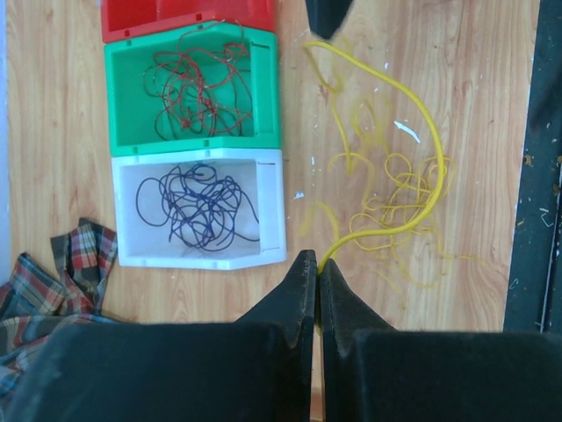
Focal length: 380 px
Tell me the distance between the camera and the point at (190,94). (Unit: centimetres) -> 47.4 cm
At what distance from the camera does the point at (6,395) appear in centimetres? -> 56.7 cm
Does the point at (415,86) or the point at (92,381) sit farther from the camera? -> the point at (415,86)
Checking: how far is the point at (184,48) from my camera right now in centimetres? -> 40.9 cm
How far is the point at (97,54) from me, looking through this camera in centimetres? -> 53.7 cm
